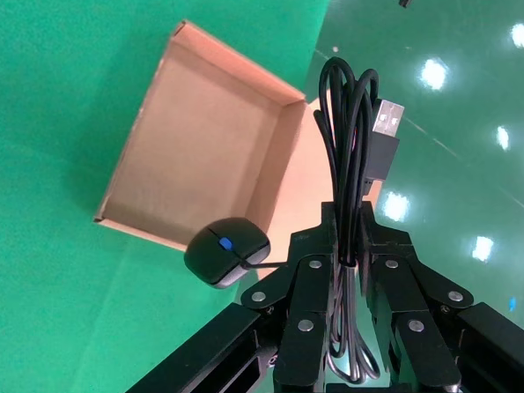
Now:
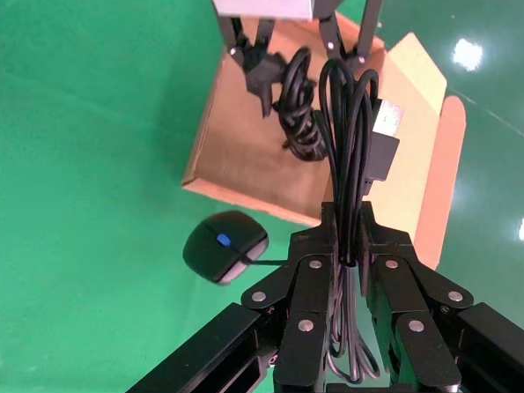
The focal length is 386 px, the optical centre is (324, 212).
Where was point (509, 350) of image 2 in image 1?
on the gripper
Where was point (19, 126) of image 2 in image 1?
out of view
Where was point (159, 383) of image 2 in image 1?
on the gripper
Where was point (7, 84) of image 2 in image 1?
out of view
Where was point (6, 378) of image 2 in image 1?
out of view
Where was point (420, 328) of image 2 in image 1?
on the gripper
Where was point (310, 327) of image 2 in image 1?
on the gripper
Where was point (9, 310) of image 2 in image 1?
out of view
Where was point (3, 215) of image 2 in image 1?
out of view
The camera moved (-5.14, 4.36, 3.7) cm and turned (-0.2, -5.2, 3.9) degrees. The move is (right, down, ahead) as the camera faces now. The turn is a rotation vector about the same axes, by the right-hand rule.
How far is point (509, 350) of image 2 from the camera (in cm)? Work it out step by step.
Match in image 1: it moves with the camera, so can't triangulate
Depth by eye: about 8.3 cm
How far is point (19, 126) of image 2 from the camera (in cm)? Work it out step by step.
Match in image 1: out of view, so can't triangulate
Depth by eye: about 32.9 cm
